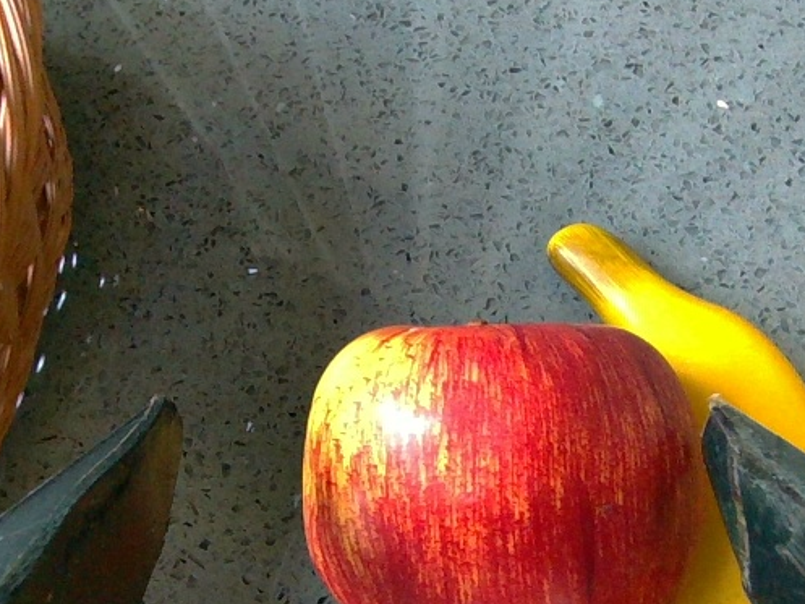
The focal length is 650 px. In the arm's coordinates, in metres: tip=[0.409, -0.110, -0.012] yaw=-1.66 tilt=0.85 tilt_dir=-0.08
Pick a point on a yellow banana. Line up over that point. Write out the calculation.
Yellow banana: at (715, 350)
Spot straight below the gripper: (434, 421)
Error right in the image: about 0.065 m
Error up in the image: about 0.021 m
Image right, in the arm's axes = (cos(yaw), sin(yaw)) = (cos(-1.66), sin(-1.66)) = (-0.089, -0.996)
Image up, in the arm's axes = (-sin(yaw), cos(yaw)) = (0.996, -0.089)
Move = error right * image right + error up * image up = 0.065 * (-0.089, -0.996) + 0.021 * (0.996, -0.089) = (0.015, -0.067) m
Target = tip + move = (0.409, -0.110) + (0.015, -0.067) = (0.424, -0.177) m
Length of the move = sqrt(0.015^2 + (-0.067)^2) = 0.069 m
Lined up before the move (within 0.02 m)? 0.069 >= 0.02, so no
